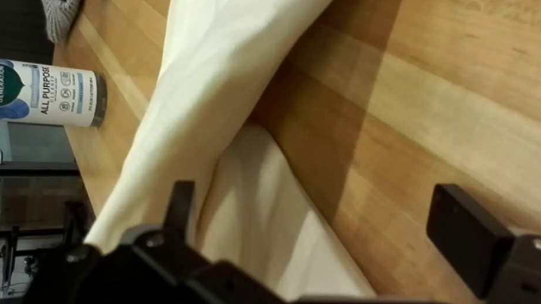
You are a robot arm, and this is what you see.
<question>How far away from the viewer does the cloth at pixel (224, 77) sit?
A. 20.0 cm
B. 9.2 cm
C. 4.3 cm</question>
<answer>A.</answer>
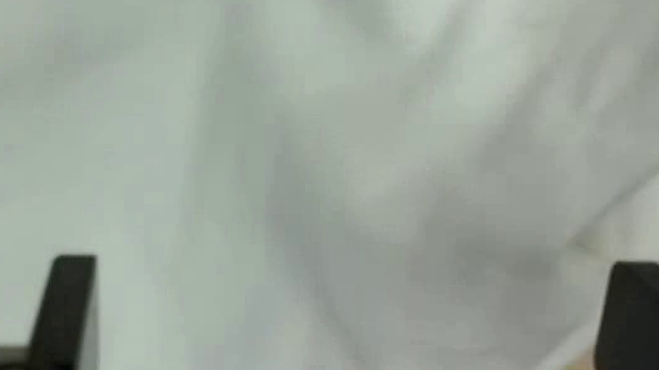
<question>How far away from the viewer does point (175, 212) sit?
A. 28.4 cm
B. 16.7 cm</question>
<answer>A.</answer>
